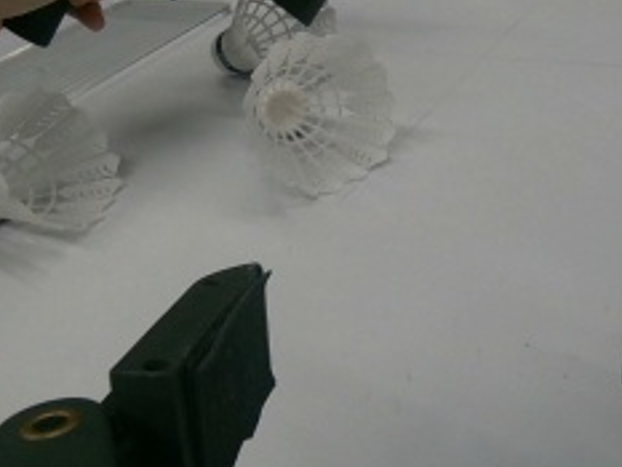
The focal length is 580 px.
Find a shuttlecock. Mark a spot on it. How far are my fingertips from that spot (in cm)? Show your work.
Where the fingertips would meet: pixel (447, 332), depth: about 11.2 cm
Shuttlecock: pixel (319, 94), depth: about 23.6 cm
Forward = object depth - fingertip depth = 23.6 - 11.2 = 12.4 cm
Right of the fingertips: about -4.2 cm
Down from the fingertips: about -8.8 cm
Total distance = sqrt(forward^2 + right^2 + down^2) = sqrt(12.4^2 + (-4.2)^2 + (-8.8)^2) = 15.8 cm
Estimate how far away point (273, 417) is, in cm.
16.7
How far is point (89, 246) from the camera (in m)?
0.25
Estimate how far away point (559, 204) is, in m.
0.21
